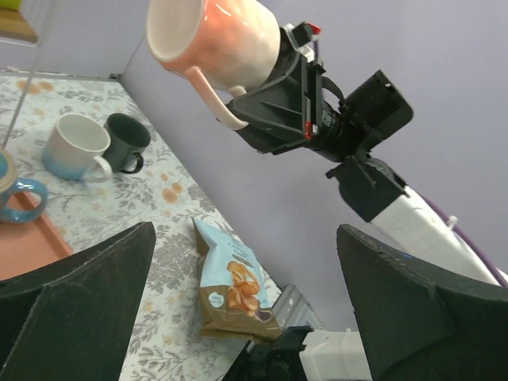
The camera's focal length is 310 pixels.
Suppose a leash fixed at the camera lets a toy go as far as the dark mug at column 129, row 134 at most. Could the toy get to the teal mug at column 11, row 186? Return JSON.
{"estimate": "yes"}
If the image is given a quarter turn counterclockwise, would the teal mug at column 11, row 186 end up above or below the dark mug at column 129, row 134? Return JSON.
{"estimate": "below"}
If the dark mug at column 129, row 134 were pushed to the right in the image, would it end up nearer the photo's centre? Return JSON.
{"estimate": "yes"}
